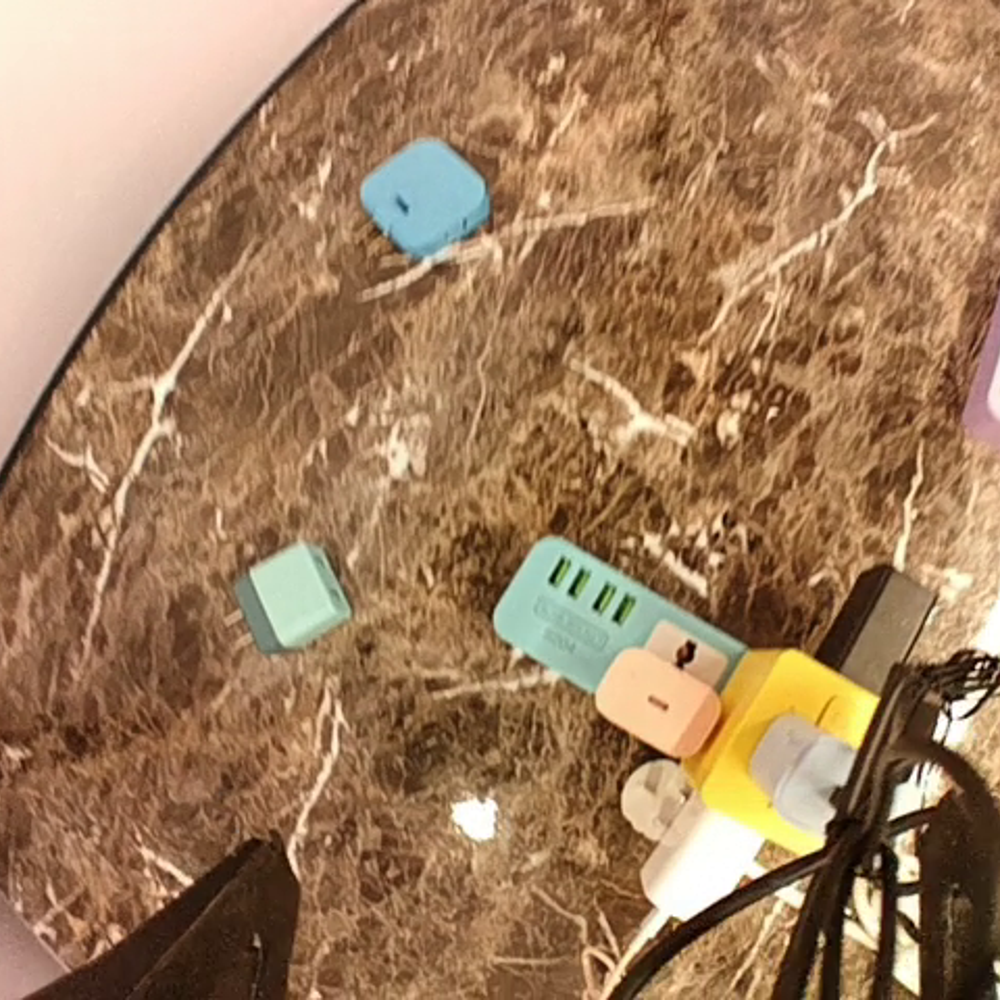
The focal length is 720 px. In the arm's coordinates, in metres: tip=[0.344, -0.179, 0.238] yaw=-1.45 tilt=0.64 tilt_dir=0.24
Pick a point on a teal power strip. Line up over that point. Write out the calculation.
Teal power strip: at (569, 609)
Where the gripper would land: (615, 729)
Offset right in the picture ≈ -0.018 m
Offset up in the picture ≈ 0.055 m
Picture right, in the arm's axes = (cos(yaw), sin(yaw)) = (cos(-1.45), sin(-1.45)) = (0.121, -0.993)
Picture up, in the arm's axes = (-sin(yaw), cos(yaw)) = (0.993, 0.121)
Move = offset right × picture right + offset up × picture up = -0.018 × (0.121, -0.993) + 0.055 × (0.993, 0.121) = (0.052, 0.025) m
New position = tip + move = (0.344, -0.179) + (0.052, 0.025) = (0.396, -0.154) m
Length of the move = √(0.052² + 0.025²) = 0.058 m
Lined up to begin with (within 0.02 m)? 0.058 ≥ 0.02, so no
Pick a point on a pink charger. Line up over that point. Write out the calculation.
Pink charger: at (659, 703)
Where the gripper would land: (615, 729)
Offset right in the picture ≈ 0.017 m
Offset up in the picture ≈ 0.017 m
Picture right, in the arm's axes = (cos(yaw), sin(yaw)) = (cos(-1.45), sin(-1.45)) = (0.121, -0.993)
Picture up, in the arm's axes = (-sin(yaw), cos(yaw)) = (0.993, 0.121)
Move = offset right × picture right + offset up × picture up = 0.017 × (0.121, -0.993) + 0.017 × (0.993, 0.121) = (0.019, -0.015) m
New position = tip + move = (0.344, -0.179) + (0.019, -0.015) = (0.363, -0.194) m
Length of the move = √(0.019² + (-0.015)²) = 0.024 m
Lined up to begin with (within 0.02 m)? 0.024 ≥ 0.02, so no
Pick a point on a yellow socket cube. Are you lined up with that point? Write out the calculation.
Yellow socket cube: at (773, 682)
Where the gripper would land: (615, 729)
Offset right in the picture ≈ 0.055 m
Offset up in the picture ≈ 0.023 m
Picture right, in the arm's axes = (cos(yaw), sin(yaw)) = (cos(-1.45), sin(-1.45)) = (0.121, -0.993)
Picture up, in the arm's axes = (-sin(yaw), cos(yaw)) = (0.993, 0.121)
Move = offset right × picture right + offset up × picture up = 0.055 × (0.121, -0.993) + 0.023 × (0.993, 0.121) = (0.029, -0.052) m
New position = tip + move = (0.344, -0.179) + (0.029, -0.052) = (0.373, -0.231) m
Length of the move = √(0.029² + (-0.052)²) = 0.060 m
Lined up (within 0.02 m)? 0.060 ≥ 0.02, so no
